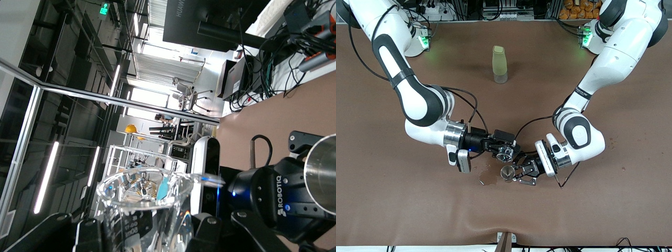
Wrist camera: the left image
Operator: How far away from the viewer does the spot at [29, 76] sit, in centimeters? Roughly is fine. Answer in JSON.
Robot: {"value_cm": 108}
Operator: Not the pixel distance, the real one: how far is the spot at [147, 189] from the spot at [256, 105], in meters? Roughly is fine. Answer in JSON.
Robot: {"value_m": 0.82}
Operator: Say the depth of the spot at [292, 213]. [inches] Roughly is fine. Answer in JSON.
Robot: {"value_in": 7}
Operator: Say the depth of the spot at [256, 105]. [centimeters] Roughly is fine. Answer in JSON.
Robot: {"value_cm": 85}
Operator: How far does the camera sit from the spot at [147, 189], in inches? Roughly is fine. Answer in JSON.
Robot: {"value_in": 5}
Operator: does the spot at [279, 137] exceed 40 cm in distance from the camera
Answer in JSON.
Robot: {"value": true}
